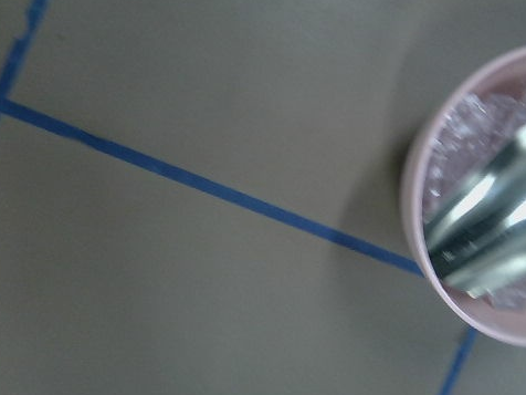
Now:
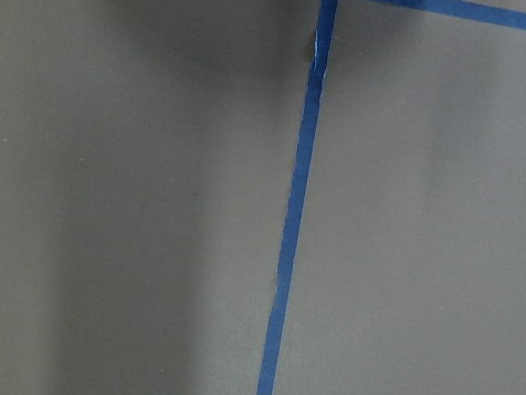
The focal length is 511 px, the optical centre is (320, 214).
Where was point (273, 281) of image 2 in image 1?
out of view
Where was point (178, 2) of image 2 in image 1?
[389, 296]
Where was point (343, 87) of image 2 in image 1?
[481, 368]
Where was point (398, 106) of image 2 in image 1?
[512, 385]
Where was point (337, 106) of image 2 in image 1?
[474, 380]
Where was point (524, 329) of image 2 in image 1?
out of view
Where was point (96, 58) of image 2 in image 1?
[324, 325]
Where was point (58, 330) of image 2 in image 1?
out of view
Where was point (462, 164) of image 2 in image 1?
out of view
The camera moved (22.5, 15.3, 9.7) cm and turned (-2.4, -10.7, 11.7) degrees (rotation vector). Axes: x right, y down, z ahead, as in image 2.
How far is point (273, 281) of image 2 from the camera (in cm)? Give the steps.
In image 1: out of view, so can't triangulate
Depth by eye ≈ 32.2 cm
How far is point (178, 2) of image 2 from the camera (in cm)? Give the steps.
In image 1: (389, 296)
Lens distortion: small
Corrected for the turn = (389, 296) rotated by (2.4, 10.7, -11.7) degrees = (503, 251)
Parallax in x = 503 - 178 = 325 px
Pixels from centre = 503 - 320 = 183 px
Depth = (focal length × move right - pixels from centre × move ahead) / parallax = (511 × 22.5 - 183 × 9.7) / 325 = (11497.5 - 1775.1) / 325 = 9722.4 / 325 = 29.9 cm
